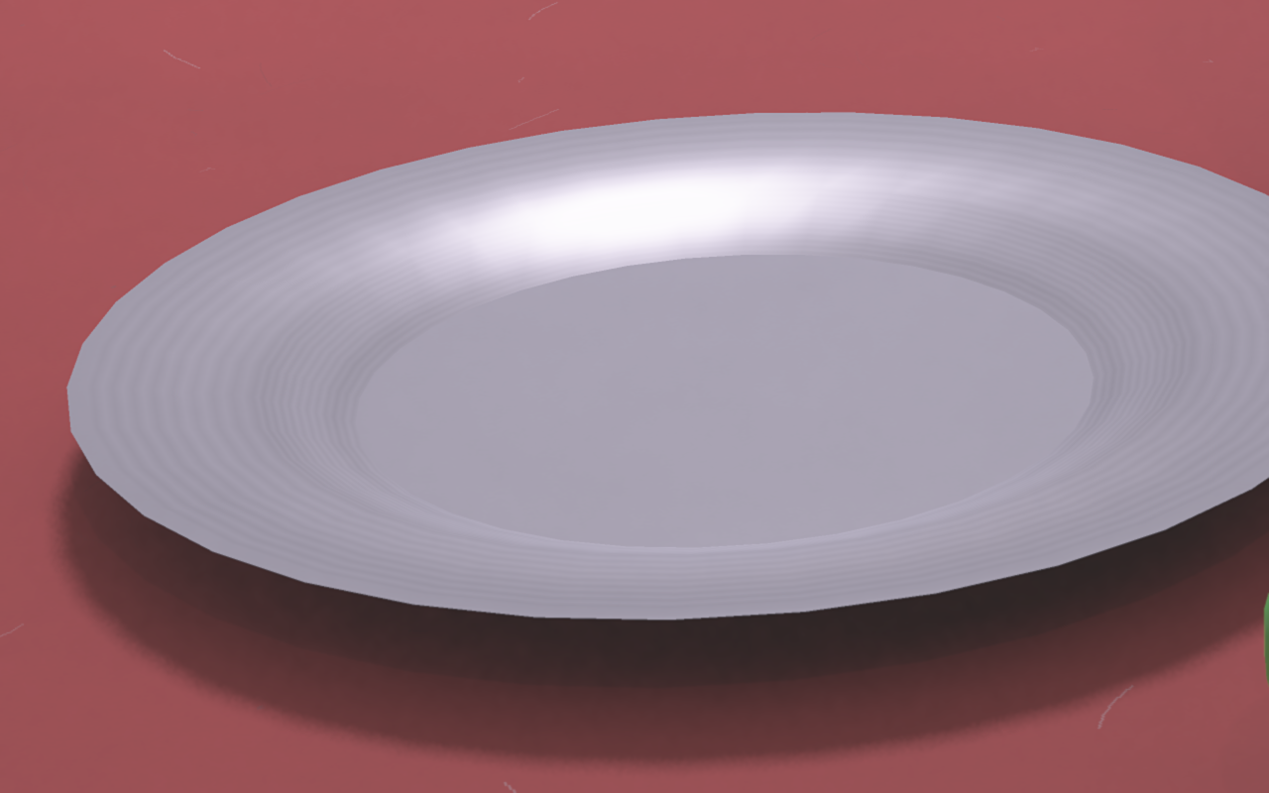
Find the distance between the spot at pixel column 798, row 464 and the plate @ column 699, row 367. Estimated: 4.2 cm.
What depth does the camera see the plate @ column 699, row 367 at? Approximately 57.4 cm.
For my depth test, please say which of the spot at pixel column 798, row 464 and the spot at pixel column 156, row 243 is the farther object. The spot at pixel column 156, row 243 sits farther back.
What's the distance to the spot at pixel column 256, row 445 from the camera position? Depth: 54.1 cm.
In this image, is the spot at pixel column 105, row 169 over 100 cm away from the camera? no
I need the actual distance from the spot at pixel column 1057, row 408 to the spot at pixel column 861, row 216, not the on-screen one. About 8.1 cm.
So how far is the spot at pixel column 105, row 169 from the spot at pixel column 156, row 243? Best guess: 4.5 cm.
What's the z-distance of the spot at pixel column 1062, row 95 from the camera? 69.5 cm or so.
